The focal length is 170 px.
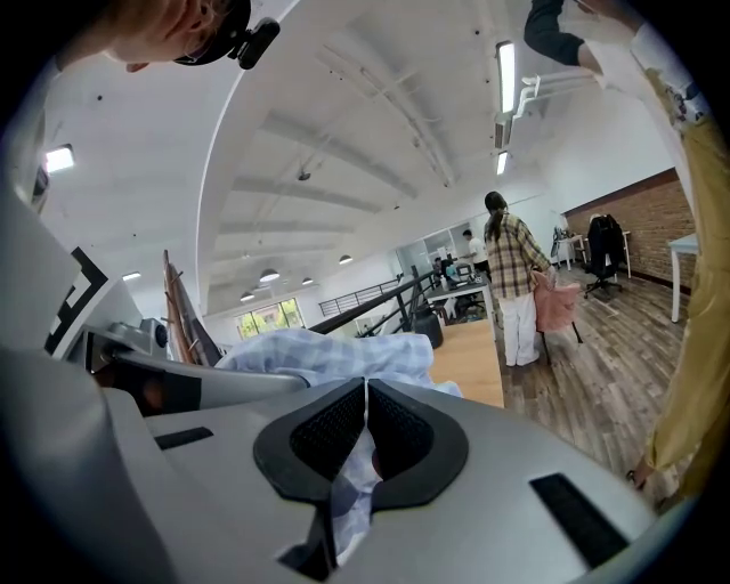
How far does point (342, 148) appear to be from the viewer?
2.564m

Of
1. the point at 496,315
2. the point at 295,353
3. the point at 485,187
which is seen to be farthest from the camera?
the point at 485,187

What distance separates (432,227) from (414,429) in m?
6.107

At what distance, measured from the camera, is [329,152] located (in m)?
2.405

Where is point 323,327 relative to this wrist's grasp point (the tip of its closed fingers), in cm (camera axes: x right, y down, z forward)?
(-26.5, 15.7, 95.0)

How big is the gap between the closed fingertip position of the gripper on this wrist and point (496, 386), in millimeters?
544

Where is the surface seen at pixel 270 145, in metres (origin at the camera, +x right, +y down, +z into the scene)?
(-1.447, -2.258, 1.926)

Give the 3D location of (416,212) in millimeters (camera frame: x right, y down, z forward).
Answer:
(1706, -2783, 5421)

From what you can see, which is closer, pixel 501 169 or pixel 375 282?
pixel 501 169

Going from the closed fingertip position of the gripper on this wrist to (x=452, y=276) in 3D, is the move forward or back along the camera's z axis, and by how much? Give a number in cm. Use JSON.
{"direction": "forward", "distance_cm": 220.5}

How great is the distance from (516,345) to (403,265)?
15.913 ft

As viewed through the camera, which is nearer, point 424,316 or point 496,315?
point 424,316

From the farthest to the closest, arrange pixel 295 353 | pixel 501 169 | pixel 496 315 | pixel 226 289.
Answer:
pixel 226 289
pixel 501 169
pixel 496 315
pixel 295 353

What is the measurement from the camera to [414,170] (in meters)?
3.837

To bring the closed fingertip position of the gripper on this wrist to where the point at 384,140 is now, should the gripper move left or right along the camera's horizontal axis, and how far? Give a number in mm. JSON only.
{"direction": "right", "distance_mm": 349}

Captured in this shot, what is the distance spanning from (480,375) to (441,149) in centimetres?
458.0

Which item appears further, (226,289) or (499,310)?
(226,289)

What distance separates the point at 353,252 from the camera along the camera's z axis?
19.978 feet

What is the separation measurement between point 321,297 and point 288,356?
614.8 cm

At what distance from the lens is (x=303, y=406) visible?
66 mm

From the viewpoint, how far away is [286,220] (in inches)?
162.35

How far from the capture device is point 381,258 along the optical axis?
19.368 feet

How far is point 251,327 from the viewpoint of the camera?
5.426 metres

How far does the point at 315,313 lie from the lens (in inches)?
234.34

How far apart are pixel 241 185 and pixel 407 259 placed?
202.18 inches

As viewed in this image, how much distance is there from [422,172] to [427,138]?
1.555m

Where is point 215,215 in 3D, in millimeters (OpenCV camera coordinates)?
(-1263, -664, 1089)
